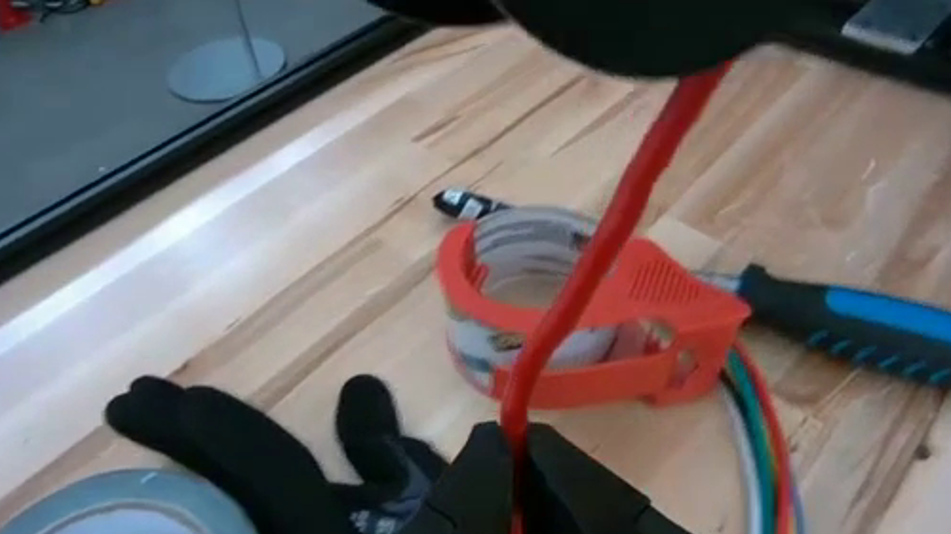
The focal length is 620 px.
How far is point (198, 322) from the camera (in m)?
0.343
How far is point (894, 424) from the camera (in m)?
0.281
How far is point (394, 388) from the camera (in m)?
0.309
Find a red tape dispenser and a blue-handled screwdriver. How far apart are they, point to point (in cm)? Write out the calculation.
Red tape dispenser: at (645, 348), depth ≈ 26.1 cm
Blue-handled screwdriver: at (898, 335), depth ≈ 27.5 cm
Difference across the image ≈ 12.0 cm
Depth difference = 27.5 - 26.1 = 1.4 cm
Straight-line distance = sqrt(difference across the image^2 + depth difference^2) = sqrt(12.0^2 + 1.4^2) = 12.1 cm
